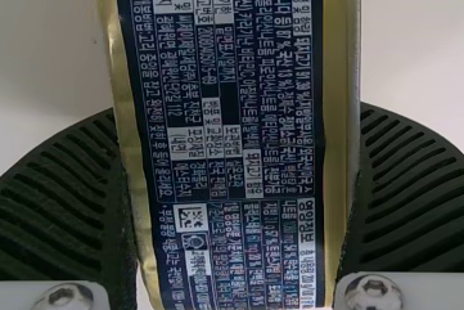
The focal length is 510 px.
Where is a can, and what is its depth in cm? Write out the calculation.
Location: (223, 207)
Edge pixels: (117, 131), (358, 106)
Apparent span = sqrt((358 - 117)^2 + (131 - 106)^2) = 242 px
Actual span ≈ 4.6 cm
Depth = focal length * actual span / apparent span = 510 * 4.6 / 242 = 9.7 cm
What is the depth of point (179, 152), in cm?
9.8
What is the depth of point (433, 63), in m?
0.193
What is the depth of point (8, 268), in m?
0.074
